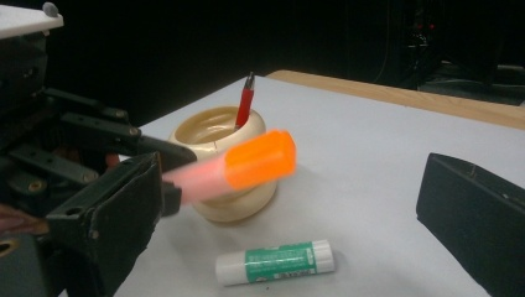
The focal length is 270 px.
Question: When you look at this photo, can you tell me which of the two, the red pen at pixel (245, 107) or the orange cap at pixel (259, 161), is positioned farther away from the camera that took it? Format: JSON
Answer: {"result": "red pen"}

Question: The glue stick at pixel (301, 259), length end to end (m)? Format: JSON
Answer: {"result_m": 0.095}

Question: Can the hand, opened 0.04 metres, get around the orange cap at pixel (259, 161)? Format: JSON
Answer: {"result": true}

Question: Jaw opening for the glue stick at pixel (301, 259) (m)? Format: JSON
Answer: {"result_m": 0.024}

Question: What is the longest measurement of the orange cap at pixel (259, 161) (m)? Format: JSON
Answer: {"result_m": 0.040}

